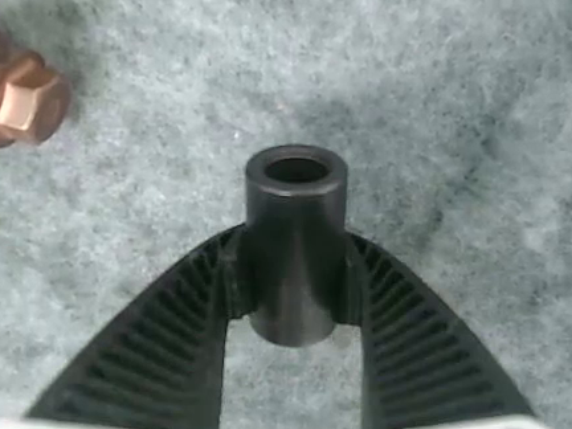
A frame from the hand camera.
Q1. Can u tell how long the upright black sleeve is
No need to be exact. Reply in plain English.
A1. 40 mm end to end.

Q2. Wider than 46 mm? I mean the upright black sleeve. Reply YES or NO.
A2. NO

